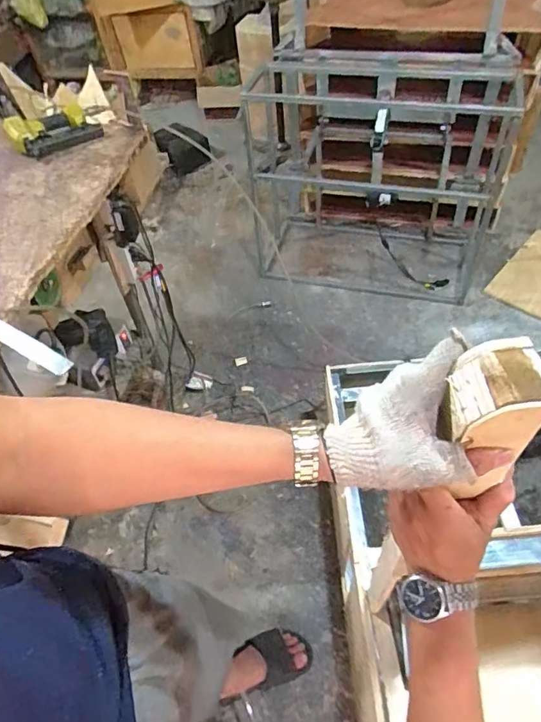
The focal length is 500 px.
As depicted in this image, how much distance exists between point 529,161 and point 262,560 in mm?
1933

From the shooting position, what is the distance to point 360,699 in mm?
979

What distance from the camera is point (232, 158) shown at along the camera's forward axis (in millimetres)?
2159

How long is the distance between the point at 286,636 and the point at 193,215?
1569 millimetres

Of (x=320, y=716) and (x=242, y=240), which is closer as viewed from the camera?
(x=320, y=716)

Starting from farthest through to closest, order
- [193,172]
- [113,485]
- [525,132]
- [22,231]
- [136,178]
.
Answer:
1. [193,172]
2. [525,132]
3. [136,178]
4. [22,231]
5. [113,485]

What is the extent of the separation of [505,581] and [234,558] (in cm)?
67.3

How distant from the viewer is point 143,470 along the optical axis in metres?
0.361

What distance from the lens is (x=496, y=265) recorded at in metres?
1.825

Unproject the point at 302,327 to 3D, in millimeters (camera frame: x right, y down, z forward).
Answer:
(112, -117, 1737)

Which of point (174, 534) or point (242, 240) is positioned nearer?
point (174, 534)

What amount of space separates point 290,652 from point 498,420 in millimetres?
1045

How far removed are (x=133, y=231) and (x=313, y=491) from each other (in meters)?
0.846

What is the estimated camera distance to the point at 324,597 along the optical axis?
1207 mm

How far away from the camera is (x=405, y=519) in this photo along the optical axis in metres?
0.433

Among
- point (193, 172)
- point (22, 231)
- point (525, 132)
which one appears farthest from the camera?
point (193, 172)

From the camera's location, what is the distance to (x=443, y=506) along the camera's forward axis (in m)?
0.400

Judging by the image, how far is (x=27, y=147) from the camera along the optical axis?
45.87 inches

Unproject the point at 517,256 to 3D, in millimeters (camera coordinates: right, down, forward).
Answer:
(880, -371, 1782)

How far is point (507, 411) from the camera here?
1.014 ft

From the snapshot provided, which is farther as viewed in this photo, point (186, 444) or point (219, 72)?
point (219, 72)

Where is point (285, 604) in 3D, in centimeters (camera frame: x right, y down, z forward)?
(3.7, 60.0, 122.7)

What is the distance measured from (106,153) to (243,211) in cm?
96.7
